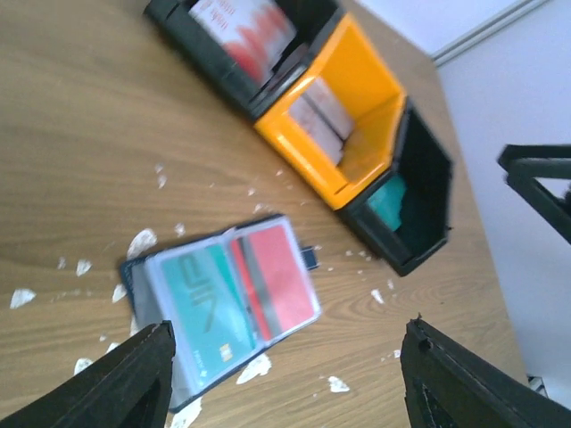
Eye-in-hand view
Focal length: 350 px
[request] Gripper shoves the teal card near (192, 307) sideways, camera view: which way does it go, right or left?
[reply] left
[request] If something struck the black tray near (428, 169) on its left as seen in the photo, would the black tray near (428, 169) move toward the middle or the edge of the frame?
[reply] the edge
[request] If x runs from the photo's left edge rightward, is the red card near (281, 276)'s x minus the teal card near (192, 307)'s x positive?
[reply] yes
